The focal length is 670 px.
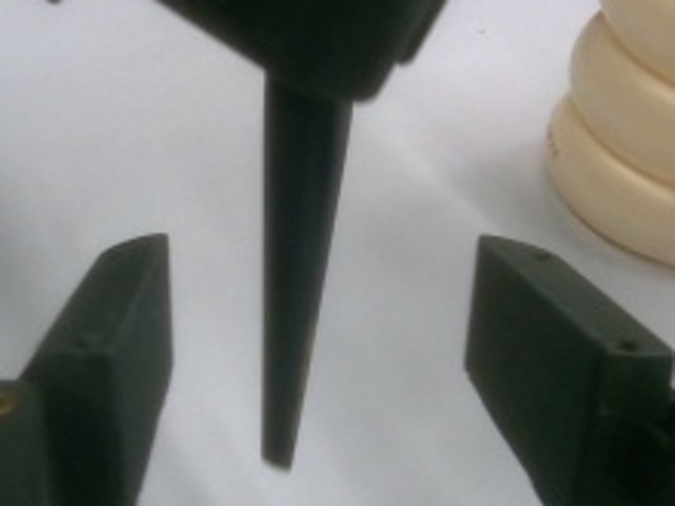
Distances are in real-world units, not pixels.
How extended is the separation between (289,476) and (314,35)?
14.1cm

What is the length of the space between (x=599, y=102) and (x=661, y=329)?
7.7 cm

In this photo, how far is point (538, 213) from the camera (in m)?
0.264

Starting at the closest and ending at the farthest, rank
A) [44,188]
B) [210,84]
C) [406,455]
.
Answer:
1. [406,455]
2. [44,188]
3. [210,84]

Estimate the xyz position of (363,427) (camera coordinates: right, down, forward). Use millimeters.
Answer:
(7, 51, 198)

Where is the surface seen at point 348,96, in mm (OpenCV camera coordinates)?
(1, -19, 80)

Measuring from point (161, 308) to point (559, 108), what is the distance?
0.211 metres

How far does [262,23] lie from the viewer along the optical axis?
77 mm

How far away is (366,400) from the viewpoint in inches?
8.02

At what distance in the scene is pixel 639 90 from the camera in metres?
0.215

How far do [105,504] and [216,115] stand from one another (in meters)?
0.241

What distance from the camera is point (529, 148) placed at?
0.950 ft

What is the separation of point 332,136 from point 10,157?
227 mm

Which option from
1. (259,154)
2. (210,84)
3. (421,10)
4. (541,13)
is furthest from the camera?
(541,13)

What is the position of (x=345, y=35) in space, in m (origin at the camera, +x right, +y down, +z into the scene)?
(0.001, -0.024, 0.075)

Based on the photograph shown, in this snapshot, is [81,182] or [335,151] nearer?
[335,151]

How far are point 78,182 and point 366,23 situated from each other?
0.214 meters

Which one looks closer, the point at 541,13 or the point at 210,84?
the point at 210,84

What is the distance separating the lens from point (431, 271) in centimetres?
24.1

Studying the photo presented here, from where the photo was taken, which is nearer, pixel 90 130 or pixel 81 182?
pixel 81 182

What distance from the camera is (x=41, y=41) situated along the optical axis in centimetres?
32.6

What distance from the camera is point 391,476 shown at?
18.8 cm

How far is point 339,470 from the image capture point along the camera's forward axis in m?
0.188
